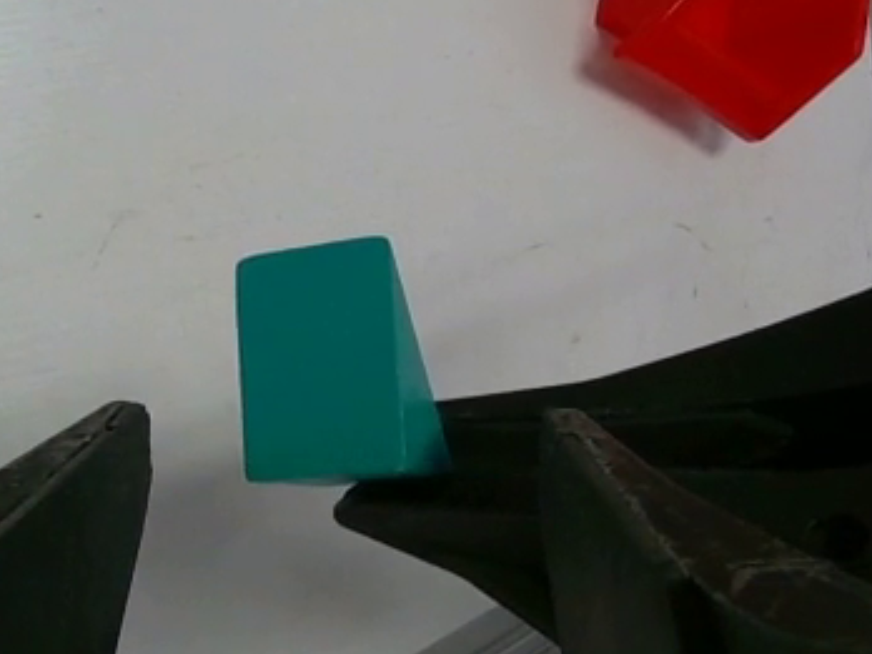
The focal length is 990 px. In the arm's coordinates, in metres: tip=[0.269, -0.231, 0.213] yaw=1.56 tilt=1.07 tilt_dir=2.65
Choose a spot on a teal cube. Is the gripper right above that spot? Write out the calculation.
Teal cube: at (339, 409)
Where the gripper would land: (339, 428)
Gap right in the picture ≈ -0.001 m
Gap up in the picture ≈ 0.003 m
Picture right, in the arm's axes = (cos(yaw), sin(yaw)) = (cos(1.56), sin(1.56)) = (0.011, 1.000)
Picture up, in the arm's axes = (-sin(yaw), cos(yaw)) = (-1.000, 0.011)
Move = gap right × picture right + gap up × picture up = -0.001 × (0.011, 1.000) + 0.003 × (-1.000, 0.011) = (-0.003, -0.001) m
New position = tip + move = (0.269, -0.231) + (-0.003, -0.001) = (0.266, -0.232) m
Distance to move = √((-0.003)² + (-0.001)²) = 0.003 m
Lined up (within 0.02 m)? 0.003 < 0.02, so yes
